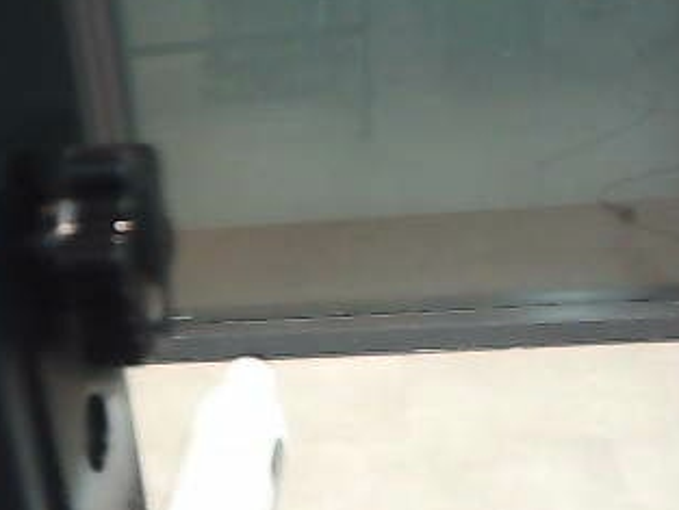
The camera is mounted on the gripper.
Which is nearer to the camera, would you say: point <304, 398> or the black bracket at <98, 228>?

The black bracket at <98, 228> is closest.

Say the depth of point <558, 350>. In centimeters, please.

I'd estimate 188.7 centimeters.

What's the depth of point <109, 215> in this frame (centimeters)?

It's about 9.3 centimeters away.

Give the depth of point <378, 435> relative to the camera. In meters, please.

Point <378, 435> sits about 1.647 meters away.

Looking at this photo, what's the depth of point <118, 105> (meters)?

1.681 meters or so.

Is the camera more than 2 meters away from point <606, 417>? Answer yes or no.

no

